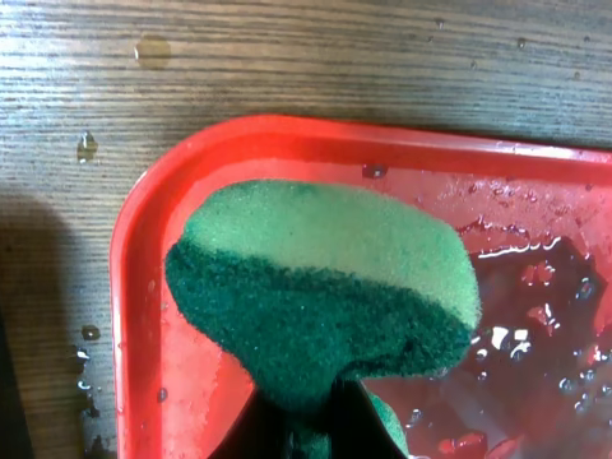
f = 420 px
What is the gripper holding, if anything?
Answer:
A two-tone green sponge.
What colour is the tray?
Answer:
The tray is red.
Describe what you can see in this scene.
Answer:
A black gripper is pinching a sponge with a light green part and a dark green part over a red tray. The tray is wet, with water and droplets in it. It sits on a wood-grain surface that has some drops of water on it too.
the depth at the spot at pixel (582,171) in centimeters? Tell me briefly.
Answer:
15.7 cm or so.
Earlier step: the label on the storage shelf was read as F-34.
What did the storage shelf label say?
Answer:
The storage shelf label said F-34.
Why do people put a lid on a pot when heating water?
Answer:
A lid keeps heat in, so the water boils sooner.
